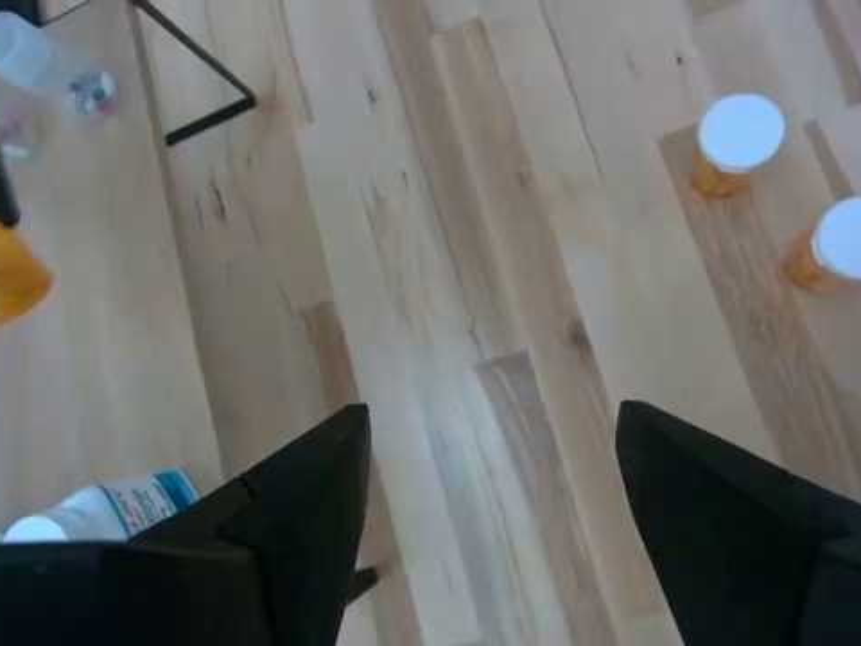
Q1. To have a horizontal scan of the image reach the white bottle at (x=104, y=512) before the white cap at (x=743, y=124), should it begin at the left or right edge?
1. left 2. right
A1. 1

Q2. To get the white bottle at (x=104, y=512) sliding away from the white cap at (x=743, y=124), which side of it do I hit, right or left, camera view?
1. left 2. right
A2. 2

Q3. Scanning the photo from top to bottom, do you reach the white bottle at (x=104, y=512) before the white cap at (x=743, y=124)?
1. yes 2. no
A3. 2

